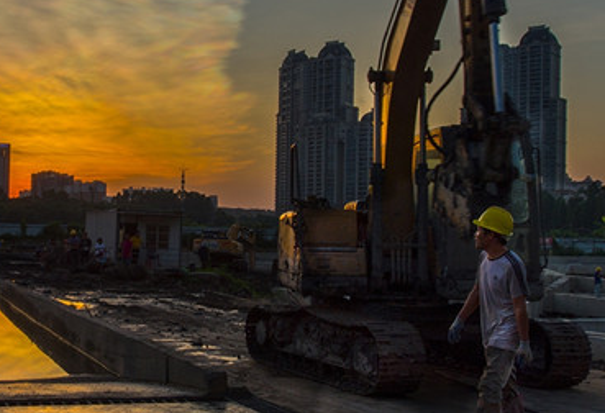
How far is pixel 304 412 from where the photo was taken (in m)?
9.74

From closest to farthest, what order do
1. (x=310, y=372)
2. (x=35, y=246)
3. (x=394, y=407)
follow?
1. (x=394, y=407)
2. (x=310, y=372)
3. (x=35, y=246)

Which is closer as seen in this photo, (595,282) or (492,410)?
(492,410)

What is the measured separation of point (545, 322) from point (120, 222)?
2881 centimetres

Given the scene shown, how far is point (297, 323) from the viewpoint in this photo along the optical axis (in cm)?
1280

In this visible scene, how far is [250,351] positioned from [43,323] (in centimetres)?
1067

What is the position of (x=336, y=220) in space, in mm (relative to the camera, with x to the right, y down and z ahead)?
(450, 177, 12467)

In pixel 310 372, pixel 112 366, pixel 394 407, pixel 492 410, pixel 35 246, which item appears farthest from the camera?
pixel 35 246

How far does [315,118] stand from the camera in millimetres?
15738

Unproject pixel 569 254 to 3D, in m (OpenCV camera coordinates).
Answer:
(17.10, 3.03, 61.63)

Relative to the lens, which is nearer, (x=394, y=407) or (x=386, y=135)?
(x=394, y=407)

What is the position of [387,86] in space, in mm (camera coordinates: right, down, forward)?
(1130, -1603, 12430)

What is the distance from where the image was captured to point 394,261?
12.1m

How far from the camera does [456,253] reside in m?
11.6

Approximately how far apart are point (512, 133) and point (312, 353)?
12.5ft

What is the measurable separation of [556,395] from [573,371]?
359 millimetres

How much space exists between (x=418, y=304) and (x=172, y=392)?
3.41 metres

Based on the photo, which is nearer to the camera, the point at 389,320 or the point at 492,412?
the point at 492,412

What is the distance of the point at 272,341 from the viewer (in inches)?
535

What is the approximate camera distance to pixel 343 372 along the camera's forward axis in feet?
37.8

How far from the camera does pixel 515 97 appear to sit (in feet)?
39.1

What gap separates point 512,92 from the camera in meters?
12.2

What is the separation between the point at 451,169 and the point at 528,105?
9.37 metres
